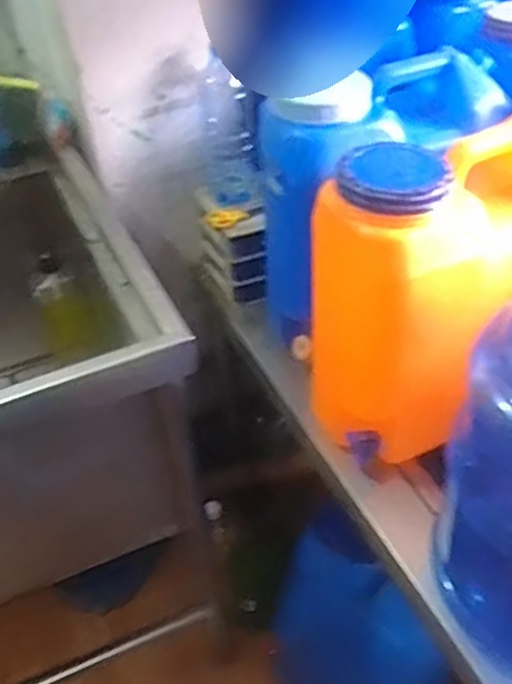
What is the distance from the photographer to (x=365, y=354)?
84.2 centimetres

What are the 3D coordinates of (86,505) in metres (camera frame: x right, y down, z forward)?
(-0.244, 0.235, 0.971)

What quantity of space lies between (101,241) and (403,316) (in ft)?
1.62

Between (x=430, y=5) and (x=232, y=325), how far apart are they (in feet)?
2.10

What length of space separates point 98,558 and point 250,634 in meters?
0.50

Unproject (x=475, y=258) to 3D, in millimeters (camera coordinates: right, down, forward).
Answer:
(242, -90, 760)

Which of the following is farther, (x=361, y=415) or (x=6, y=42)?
(x=6, y=42)

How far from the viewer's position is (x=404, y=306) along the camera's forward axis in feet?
2.47

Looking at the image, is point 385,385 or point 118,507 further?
point 118,507

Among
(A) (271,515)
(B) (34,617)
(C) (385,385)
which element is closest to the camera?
(C) (385,385)

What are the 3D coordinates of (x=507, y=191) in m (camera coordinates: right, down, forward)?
(0.295, -0.174, 0.820)

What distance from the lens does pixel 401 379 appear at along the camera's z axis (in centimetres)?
83.7

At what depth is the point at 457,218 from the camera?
75.0 cm

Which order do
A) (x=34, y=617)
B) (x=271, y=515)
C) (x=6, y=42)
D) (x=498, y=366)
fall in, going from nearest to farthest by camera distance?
(x=498, y=366), (x=6, y=42), (x=34, y=617), (x=271, y=515)

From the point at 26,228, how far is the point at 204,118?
43.8cm

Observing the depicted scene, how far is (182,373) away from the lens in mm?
857

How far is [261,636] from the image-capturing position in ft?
4.60

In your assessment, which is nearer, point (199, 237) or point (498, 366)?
point (498, 366)

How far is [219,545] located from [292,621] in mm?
216

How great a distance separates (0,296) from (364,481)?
888 millimetres

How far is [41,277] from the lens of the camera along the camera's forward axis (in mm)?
1343

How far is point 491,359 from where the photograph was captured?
1.965 ft

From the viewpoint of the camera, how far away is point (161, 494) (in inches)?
40.35
